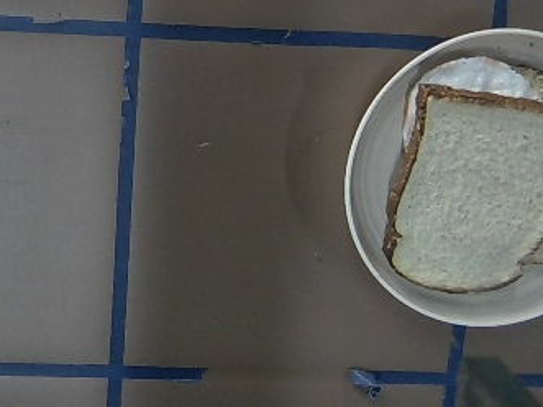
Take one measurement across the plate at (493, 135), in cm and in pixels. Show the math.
True span ≈ 20.2 cm
Edge pixels: (493, 30), (493, 325)
Span in pixels = 325 − 30 = 295 px
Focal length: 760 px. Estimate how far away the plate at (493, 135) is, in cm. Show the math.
Distance = focal length × true span / span in pixels = 760 × 20.2 / 295 = 52.0 cm
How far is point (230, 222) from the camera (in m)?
0.52
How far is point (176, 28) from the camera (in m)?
0.49
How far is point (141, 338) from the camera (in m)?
0.53
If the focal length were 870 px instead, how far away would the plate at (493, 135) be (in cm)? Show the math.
Distance = focal length × true span / span in pixels = 870 × 20.2 / 295 = 59.6 cm
